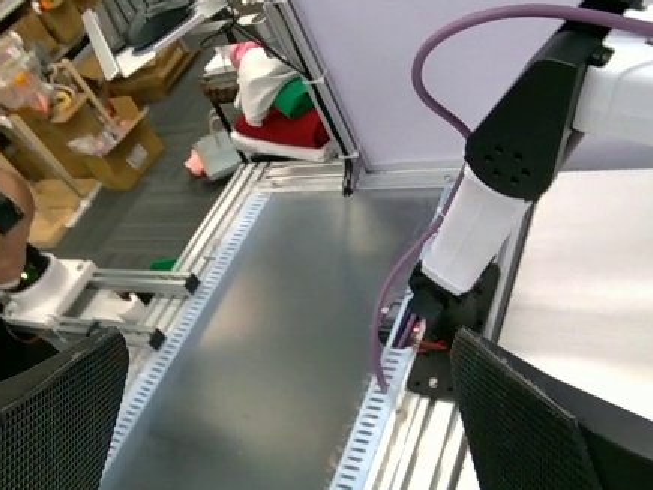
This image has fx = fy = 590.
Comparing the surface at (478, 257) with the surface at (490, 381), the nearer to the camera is the surface at (490, 381).
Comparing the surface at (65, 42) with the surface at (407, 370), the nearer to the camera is the surface at (407, 370).
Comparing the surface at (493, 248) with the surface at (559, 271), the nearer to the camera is the surface at (493, 248).
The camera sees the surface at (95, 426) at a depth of 4.7 inches.
